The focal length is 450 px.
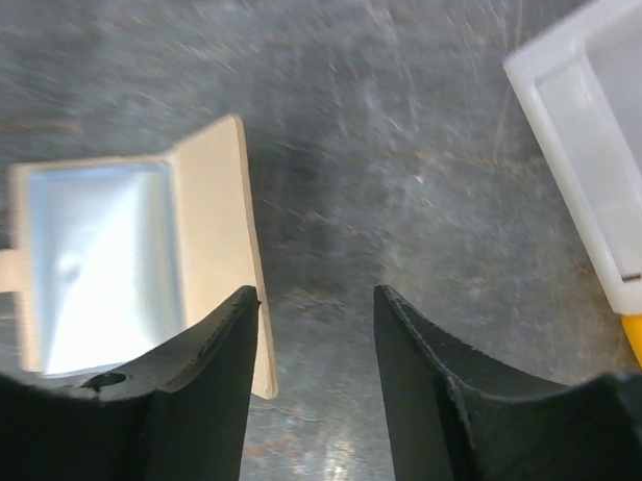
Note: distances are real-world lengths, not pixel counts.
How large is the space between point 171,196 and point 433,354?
173 millimetres

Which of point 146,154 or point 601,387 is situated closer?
point 601,387

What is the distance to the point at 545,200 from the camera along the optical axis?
219 mm

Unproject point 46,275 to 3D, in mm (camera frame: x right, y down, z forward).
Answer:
(-139, 18, 227)

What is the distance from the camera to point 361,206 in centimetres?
22.2

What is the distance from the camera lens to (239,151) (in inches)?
7.04

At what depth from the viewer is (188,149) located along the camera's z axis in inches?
8.33

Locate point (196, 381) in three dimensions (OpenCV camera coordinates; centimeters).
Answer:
(-2.0, 2.3, 7.3)

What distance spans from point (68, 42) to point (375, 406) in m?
0.239

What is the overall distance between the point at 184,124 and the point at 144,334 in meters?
0.107

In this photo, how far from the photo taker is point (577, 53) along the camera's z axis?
171 mm

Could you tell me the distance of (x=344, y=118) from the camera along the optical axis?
221 millimetres

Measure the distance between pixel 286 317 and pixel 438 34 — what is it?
157mm

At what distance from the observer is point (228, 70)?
22.3 centimetres

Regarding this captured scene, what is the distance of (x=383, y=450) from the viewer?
223mm

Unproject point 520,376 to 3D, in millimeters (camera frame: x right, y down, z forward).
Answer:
(34, 23, 77)

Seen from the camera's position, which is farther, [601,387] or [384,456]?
[384,456]

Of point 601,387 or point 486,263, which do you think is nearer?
point 601,387

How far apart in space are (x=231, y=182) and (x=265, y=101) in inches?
2.35

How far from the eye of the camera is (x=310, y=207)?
0.222 meters

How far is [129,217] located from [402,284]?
0.140 m
